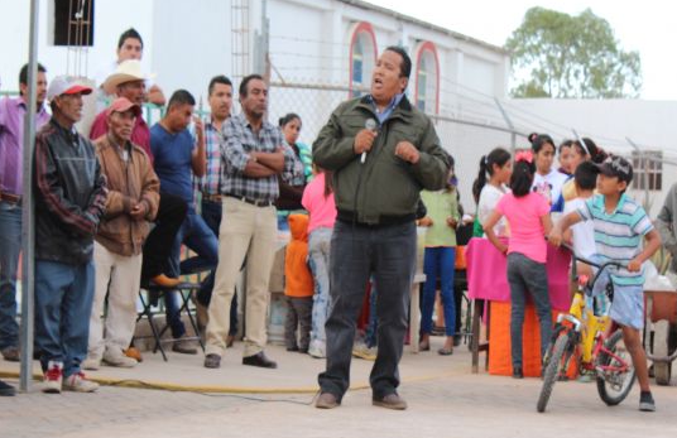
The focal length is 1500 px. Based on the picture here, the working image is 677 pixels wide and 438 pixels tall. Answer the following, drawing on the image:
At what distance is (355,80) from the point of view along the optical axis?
3859cm

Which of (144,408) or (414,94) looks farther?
(414,94)

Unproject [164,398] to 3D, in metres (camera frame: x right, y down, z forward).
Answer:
(-1.16, 1.20, 10.02)

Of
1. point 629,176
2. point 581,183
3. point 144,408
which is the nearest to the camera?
point 144,408

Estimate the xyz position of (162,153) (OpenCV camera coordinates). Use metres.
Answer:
(-1.46, -0.54, 12.40)

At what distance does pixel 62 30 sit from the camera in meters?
17.6

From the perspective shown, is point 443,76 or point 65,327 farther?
point 443,76

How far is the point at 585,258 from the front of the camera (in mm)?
13018

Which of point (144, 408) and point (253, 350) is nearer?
point (144, 408)

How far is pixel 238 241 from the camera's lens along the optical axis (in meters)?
11.9

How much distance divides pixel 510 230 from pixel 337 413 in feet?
13.8

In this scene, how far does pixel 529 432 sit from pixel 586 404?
2.41 metres

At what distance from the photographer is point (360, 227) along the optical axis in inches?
386

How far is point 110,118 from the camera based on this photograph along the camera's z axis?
11.2m

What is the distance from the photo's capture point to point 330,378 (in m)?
9.77

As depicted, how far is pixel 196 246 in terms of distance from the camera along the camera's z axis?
42.5 ft

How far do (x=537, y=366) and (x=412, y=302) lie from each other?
5.65ft

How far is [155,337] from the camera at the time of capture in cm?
1248

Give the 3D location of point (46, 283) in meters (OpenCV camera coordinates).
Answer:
(-1.94, 0.43, 9.92)

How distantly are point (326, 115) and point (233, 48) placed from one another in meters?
6.56

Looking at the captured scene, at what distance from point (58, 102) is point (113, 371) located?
7.50ft

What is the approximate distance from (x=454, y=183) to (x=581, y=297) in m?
4.43

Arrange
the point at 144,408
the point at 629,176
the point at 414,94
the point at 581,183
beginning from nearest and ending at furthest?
the point at 144,408
the point at 629,176
the point at 581,183
the point at 414,94
